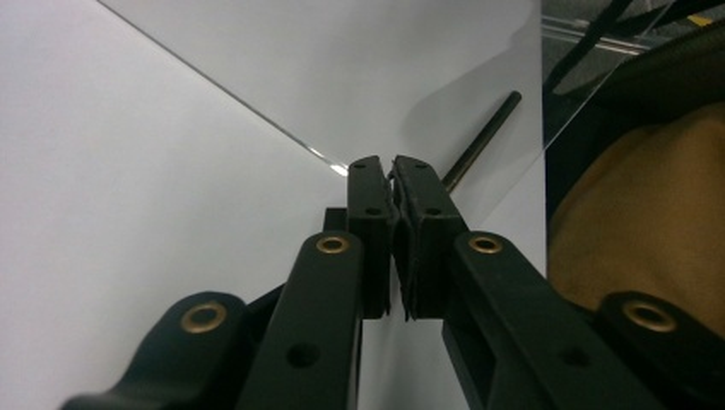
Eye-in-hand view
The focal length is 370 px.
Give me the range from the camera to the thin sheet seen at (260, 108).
14.1 cm.
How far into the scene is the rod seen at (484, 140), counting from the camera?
13.8 cm.
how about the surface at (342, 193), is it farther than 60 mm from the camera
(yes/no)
Yes.
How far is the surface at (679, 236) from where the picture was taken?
15.2 cm.
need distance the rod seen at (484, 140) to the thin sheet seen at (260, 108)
8.5 cm.
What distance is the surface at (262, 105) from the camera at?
14.2 cm.
